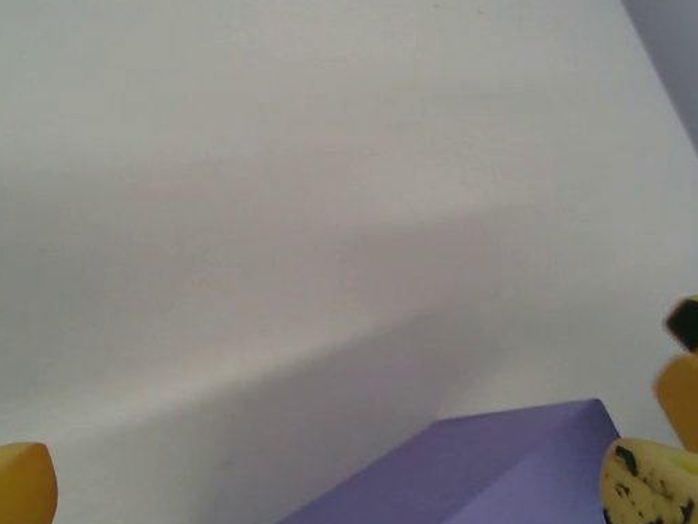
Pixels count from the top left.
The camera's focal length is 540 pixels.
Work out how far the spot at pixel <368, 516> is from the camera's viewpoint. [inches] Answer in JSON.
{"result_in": 7.7}
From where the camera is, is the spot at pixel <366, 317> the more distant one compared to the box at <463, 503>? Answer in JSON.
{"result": true}
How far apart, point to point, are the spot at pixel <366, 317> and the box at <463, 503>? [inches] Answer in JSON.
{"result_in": 5.2}
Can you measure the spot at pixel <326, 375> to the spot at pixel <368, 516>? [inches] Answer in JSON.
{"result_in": 3.3}
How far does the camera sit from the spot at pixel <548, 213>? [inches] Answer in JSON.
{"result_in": 16.2}
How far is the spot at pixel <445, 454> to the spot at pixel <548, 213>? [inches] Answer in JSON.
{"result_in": 9.5}
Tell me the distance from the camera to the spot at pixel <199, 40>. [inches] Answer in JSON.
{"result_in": 11.7}
